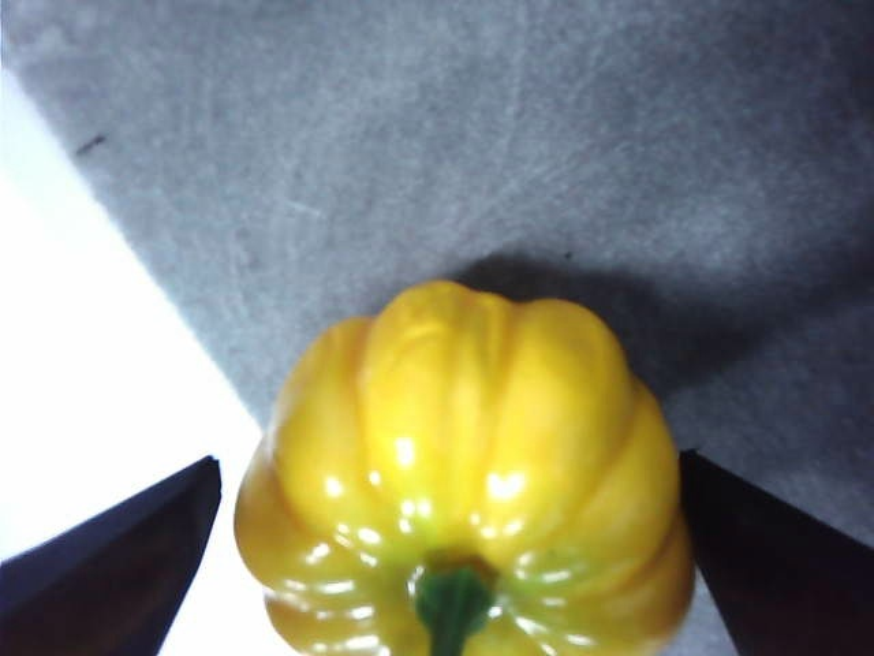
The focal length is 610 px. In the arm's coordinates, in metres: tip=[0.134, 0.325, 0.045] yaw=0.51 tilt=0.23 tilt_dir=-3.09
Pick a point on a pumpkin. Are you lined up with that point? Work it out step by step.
Pumpkin: pixel (464, 479)
Where the gripper would land: (452, 474)
Error right in the image ≈ 0.007 m
Error up in the image ≈ 0.017 m
Image right, in the arm's axes = (cos(yaw), sin(yaw)) = (cos(0.51), sin(0.51)) = (0.873, 0.488)
Image up, in the arm's axes = (-sin(yaw), cos(yaw)) = (-0.488, 0.873)
Move = error right × image right + error up × image up = 0.007 × (0.873, 0.488) + 0.017 × (-0.488, 0.873) = (-0.002, 0.018) m
Goal = tip + move = (0.134, 0.325) + (-0.002, 0.018) = (0.132, 0.343) m
Length of the move = √((-0.002)² + 0.018²) = 0.018 m
Lined up (within 0.02 m)? 0.018 < 0.02, so yes
